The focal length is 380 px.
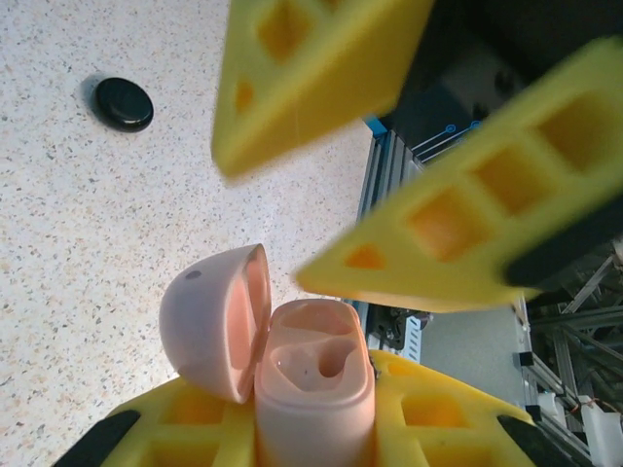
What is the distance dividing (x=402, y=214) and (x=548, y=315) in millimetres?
3551

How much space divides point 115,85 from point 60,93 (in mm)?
41

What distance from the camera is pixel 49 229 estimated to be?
0.874 feet

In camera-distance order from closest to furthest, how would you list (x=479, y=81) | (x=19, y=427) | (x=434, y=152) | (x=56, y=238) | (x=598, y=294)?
(x=479, y=81) < (x=19, y=427) < (x=56, y=238) < (x=434, y=152) < (x=598, y=294)

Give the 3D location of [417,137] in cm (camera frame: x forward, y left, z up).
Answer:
(72.3, -20.2, 18.2)

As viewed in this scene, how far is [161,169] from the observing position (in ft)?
1.132

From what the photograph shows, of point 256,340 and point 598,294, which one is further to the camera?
point 598,294

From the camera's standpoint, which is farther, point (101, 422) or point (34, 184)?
point (34, 184)

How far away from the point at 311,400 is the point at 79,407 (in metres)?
0.260

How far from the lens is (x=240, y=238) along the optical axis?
38.4 cm

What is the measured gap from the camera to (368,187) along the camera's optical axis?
1.950 ft

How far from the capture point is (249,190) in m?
0.414

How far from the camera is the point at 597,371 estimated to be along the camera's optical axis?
2.821 metres

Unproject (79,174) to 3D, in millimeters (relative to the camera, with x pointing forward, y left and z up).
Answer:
(293, 181, 45)

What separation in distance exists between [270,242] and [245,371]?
1.145 feet

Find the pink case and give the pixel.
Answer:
[311,384]

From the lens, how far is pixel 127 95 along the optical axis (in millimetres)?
323

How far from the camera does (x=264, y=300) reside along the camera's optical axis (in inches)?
3.46
